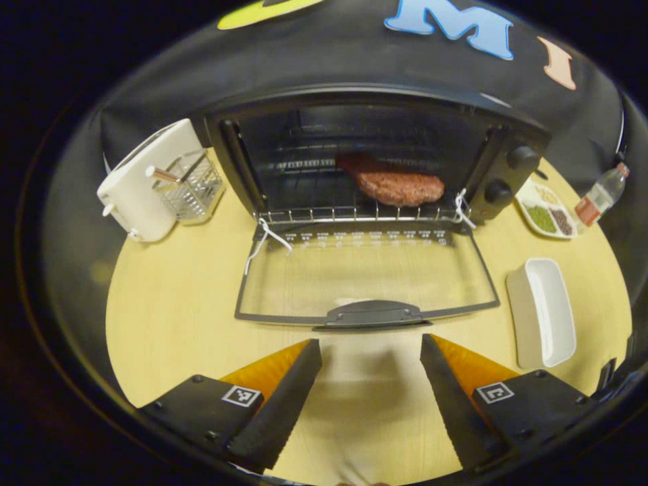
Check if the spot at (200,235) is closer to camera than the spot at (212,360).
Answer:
No
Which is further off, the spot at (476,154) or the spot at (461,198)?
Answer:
spot at (461,198)
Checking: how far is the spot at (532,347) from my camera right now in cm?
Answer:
11.8
